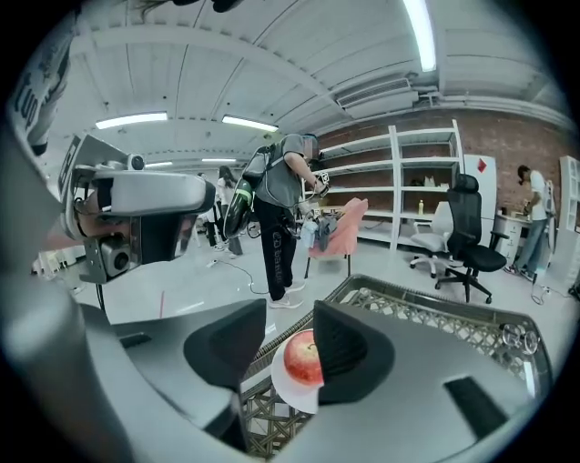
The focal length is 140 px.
### What distance separates the pink-draped chair located at (340,230) from the camera, in centimetres?
123 centimeters.

### what is distance of point (306,232) to the camera
Answer in centimetres.
128 centimeters.

### Along the viewing direction, how far away is point (317,117), in centimetres?
255 centimeters.

### Need the farther of point (223,156) and point (290,117) from the camera.
Point (223,156).

### closest to cam between point (203,294) and point (387,142)?
Point (203,294).

### depth of point (369,268)
Answer in centimetres.
150 centimeters.

